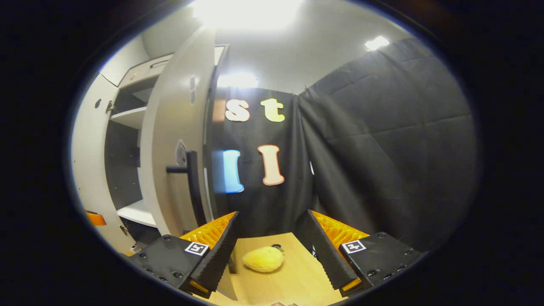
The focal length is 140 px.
Compute the depth of the surface at (343, 72) in camera coordinates. Use centimetres.
63.2 cm
Depth of the surface at (358, 110) from the viewer? Use centimetres.
57.7 cm
Range to the surface at (250, 213)? Use centimetres.
76.9 cm
In terms of distance from the camera, by what margin does the surface at (265, 99) exceed the surface at (240, 111)? Use centimetres.
15.7 cm
Is the surface at (279, 183) in front of the surface at (290, 97), as seen from the camera?
Yes
Work out how far the surface at (290, 97) is from the surface at (265, 99). Use centimetres.
29.6 cm
